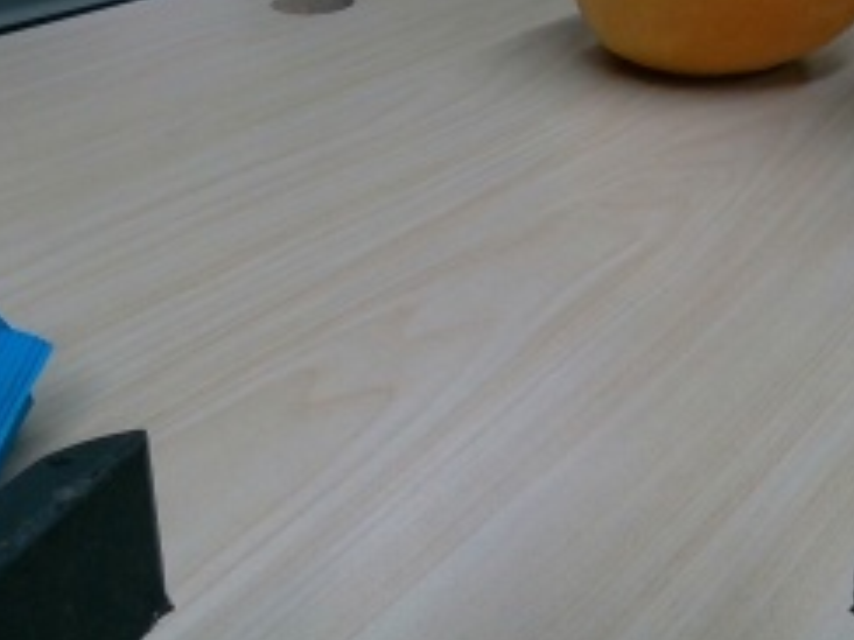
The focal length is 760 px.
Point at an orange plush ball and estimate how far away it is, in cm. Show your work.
Position in the image: (684, 33)
Endpoints: (596, 31), (841, 31)
Apparent size = 841 - 596 = 245 px
True size ≈ 10.5 cm
Depth = focal length · true size / apparent size = 760 · 10.5 / 245 = 32.6 cm
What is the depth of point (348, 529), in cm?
17.3
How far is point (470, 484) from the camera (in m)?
0.182
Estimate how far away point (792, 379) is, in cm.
20.7
